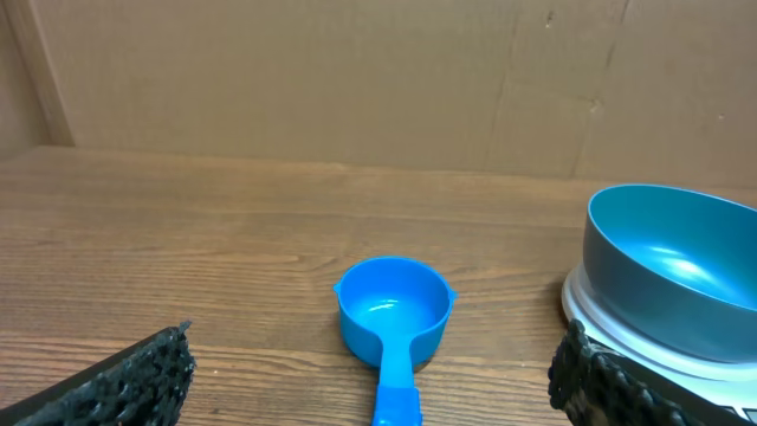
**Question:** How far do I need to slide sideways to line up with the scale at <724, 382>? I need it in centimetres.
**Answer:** 23.4 cm to the right.

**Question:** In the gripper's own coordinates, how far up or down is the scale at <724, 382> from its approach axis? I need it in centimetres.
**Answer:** 14.4 cm down.

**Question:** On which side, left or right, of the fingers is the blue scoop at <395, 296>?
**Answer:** Right.

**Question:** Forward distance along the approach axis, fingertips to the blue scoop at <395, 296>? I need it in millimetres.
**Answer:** 198 mm.

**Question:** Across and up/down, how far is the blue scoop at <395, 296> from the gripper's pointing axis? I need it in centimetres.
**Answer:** 1.4 cm to the right; 13.9 cm down.

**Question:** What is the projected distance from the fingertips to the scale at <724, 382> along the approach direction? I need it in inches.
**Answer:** 4.4 in.

